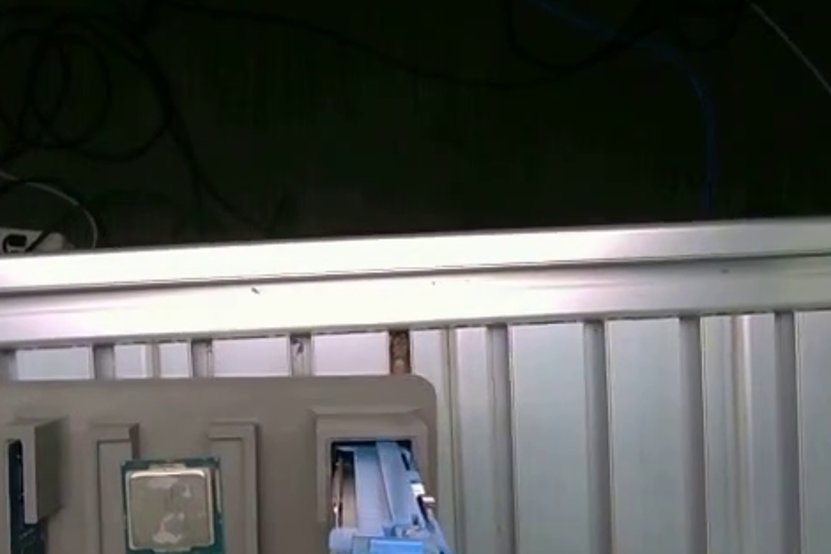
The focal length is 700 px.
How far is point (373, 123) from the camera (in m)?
1.10
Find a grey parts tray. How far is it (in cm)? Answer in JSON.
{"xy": [269, 430], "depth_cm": 27.7}
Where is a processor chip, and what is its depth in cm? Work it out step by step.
Pixel: (170, 496)
Endpoints: (126, 510), (218, 505)
Span in pixels = √((218 − 126)² + (510 − 505)²) = 92 px
Real span ≈ 3.5 cm
Distance = focal length × real span / span in pixels = 700 × 3.5 / 92 = 26.6 cm
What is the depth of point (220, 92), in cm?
109.8
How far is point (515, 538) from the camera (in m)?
0.29
